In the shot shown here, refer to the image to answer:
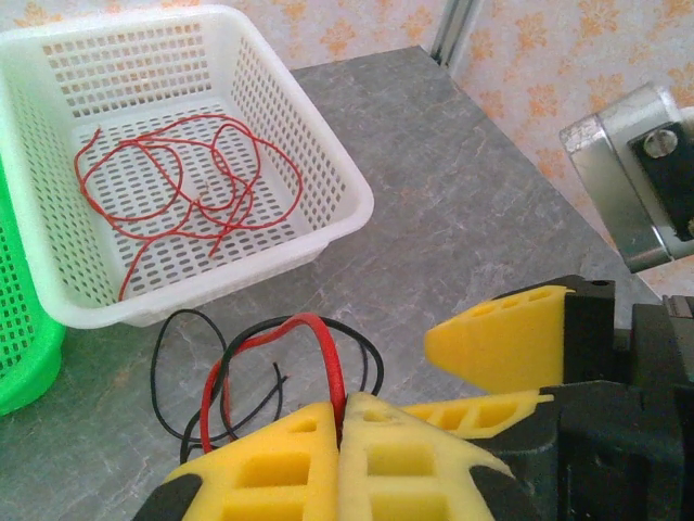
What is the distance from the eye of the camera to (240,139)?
0.52 m

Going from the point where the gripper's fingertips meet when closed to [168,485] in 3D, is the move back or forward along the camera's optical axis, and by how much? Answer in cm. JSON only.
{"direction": "back", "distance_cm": 3.5}

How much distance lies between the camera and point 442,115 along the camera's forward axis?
0.62 metres

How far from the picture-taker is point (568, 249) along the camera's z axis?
0.52m

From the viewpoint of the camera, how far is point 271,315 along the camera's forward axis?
415 millimetres

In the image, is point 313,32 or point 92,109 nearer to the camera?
point 92,109

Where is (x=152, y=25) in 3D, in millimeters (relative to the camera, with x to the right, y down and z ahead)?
(-210, -262, 469)

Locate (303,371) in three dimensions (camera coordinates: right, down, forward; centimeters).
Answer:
(-3.6, 10.1, 39.2)

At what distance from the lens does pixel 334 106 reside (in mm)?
589

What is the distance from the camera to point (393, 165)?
547mm

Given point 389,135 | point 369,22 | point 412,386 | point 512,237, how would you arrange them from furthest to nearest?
1. point 369,22
2. point 389,135
3. point 512,237
4. point 412,386

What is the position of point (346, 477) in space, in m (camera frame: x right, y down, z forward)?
(0.001, 0.031, 0.060)

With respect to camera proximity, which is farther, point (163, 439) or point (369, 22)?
point (369, 22)

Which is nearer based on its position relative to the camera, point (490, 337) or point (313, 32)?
point (490, 337)

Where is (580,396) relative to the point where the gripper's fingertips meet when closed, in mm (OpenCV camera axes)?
(54, -4, 3)

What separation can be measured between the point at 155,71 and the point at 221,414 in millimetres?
400

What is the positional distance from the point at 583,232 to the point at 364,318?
0.32 meters

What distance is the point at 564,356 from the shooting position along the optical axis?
16.4 centimetres

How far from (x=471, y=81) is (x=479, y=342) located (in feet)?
2.15

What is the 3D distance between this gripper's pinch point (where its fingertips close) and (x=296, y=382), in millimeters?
304

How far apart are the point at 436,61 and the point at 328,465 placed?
2.541 ft

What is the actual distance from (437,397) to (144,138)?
1.369ft

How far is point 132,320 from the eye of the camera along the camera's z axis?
34.9 centimetres

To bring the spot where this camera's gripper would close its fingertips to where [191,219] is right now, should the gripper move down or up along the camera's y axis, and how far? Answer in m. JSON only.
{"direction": "up", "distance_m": 0.079}

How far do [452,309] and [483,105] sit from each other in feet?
1.40

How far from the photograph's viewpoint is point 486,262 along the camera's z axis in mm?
489

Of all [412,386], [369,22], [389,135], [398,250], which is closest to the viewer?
[412,386]
